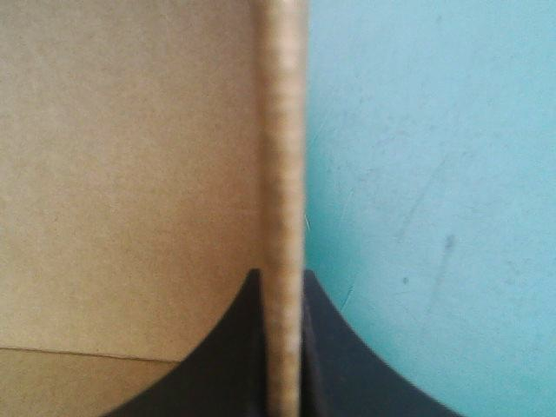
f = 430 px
* **the surface at (63, 294) observed depth:** 18.2 centimetres.
* **the surface at (468, 348) distance from lens:** 28.7 centimetres.
* **range delta the surface at (311, 118) minus the surface at (119, 377):** 11.0 centimetres.
* **distance from camera to the surface at (400, 360):** 29.0 centimetres.
* **viewer distance to the surface at (313, 31):** 28.9 centimetres.
* **viewer distance to the surface at (70, 352):** 18.9 centimetres.
